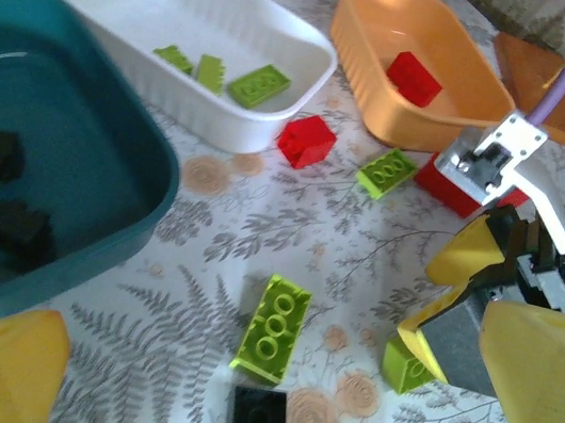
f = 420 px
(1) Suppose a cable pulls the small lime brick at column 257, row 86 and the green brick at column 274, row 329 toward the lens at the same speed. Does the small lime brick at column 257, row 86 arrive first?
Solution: no
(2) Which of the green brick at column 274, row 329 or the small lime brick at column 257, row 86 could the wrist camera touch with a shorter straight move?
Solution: the green brick
